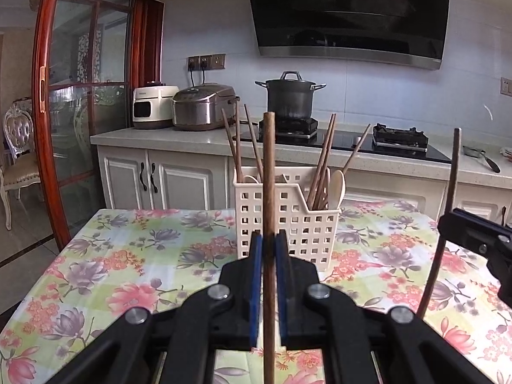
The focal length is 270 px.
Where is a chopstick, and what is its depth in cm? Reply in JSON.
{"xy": [430, 291], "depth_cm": 15.9}
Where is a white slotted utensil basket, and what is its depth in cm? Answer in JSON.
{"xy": [309, 230], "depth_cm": 36.8}
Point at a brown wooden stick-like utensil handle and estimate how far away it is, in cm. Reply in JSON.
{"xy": [269, 118], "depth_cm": 13.7}
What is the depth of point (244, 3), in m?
1.287
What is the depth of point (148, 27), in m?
1.450
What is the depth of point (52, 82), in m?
0.952
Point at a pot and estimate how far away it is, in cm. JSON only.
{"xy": [290, 99], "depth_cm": 101.9}
